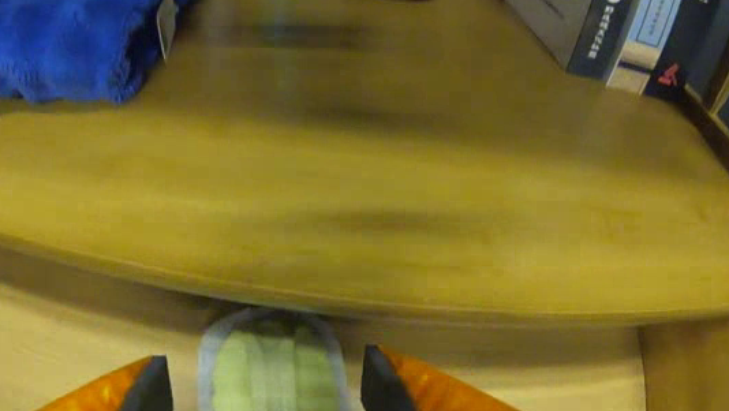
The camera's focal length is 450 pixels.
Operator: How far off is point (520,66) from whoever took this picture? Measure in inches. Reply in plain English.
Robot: Relative to the camera, point (520,66) sits at a depth of 10.7 in.
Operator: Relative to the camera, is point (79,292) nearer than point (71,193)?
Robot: no
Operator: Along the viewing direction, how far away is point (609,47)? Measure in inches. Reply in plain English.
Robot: Relative to the camera, point (609,47) sits at a depth of 10.0 in.
